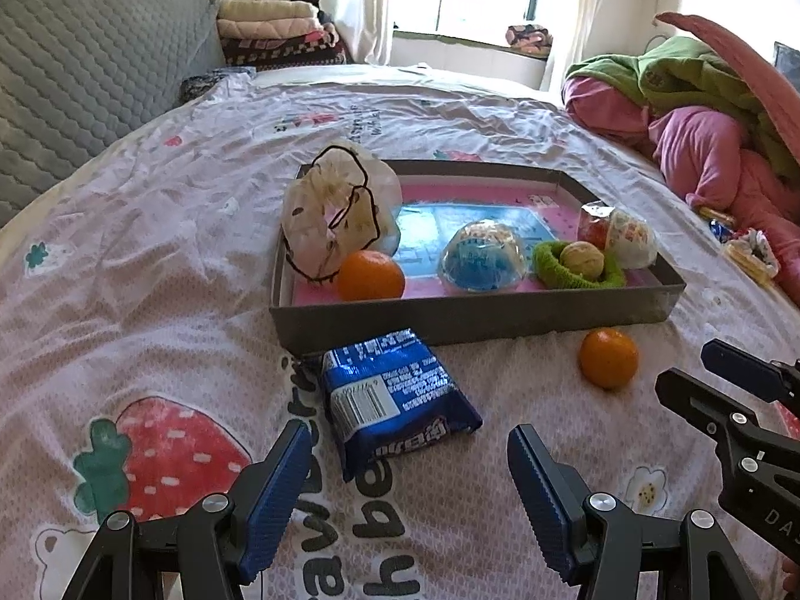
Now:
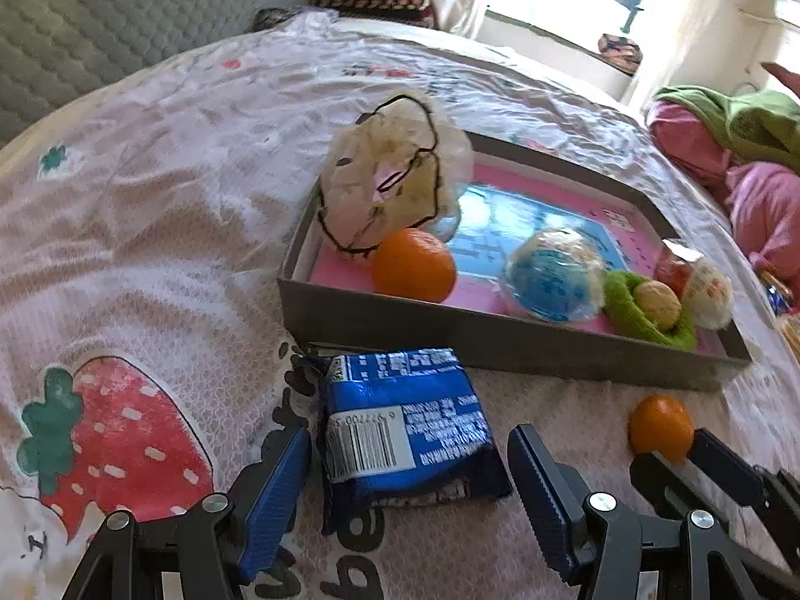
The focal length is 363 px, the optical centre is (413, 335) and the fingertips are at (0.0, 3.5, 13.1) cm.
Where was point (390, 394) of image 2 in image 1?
[370, 368]
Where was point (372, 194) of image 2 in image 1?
[325, 232]
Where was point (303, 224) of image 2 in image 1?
[277, 267]
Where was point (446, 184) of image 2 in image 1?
[382, 210]
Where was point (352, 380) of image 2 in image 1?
[341, 365]
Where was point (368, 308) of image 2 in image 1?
[341, 317]
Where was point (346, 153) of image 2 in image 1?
[297, 203]
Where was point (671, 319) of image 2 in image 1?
[597, 268]
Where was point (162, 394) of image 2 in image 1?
[198, 413]
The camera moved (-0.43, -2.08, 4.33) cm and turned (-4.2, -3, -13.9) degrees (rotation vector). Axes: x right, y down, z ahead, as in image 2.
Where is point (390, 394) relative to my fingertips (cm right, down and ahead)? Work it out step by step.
In image 1: (370, 368)
Lens distortion: small
With the camera's turn undone = (370, 368) rotated by (4.2, 3, 13.9) degrees = (386, 333)
Shift in y = 333 - 394 = -61 px
Pixels from centre = 333 - 335 = -2 px
Depth = (focal length * move down - pixels from centre * move ahead) / shift = (363 * (-2.08) - (-2) * 4.33) / (-61) = (-755.04 - (-8.66)) / (-61) = -746.38 / (-61) = 12.2 cm
Right of the camera = (x - centre x) * depth / focal length = (390 - 413) * 12.2 / 363 = -0.8 cm
Down from the camera = (y - centre y) * depth / focal length = (394 - 335) * 12.2 / 363 = 2.0 cm
From the fingertips = (right, down, depth) - fingertips = (-0.8, 2.0, 12.2) - (0.0, 3.5, 13.1) = (-0.8, -1.5, -0.9) cm
Would closing now pinch that exact spot? maybe
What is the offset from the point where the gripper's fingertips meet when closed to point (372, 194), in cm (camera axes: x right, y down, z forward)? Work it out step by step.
In image 1: (325, 232)
Lens distortion: small
With the camera's turn undone = (325, 232) rotated by (4.2, 3, 13.9) degrees = (374, 188)
Shift in y = 188 - 194 = -6 px, too small to triangulate
Depth: about 18.9 cm
Right of the camera: about -2.2 cm
Down from the camera: about -7.8 cm
From the fingertips = (right, down, depth) - fingertips = (-2.2, -7.8, 18.9) - (0.0, 3.5, 13.1) = (-2.2, -11.3, 5.8) cm
Would closing now pinch that exact spot? no
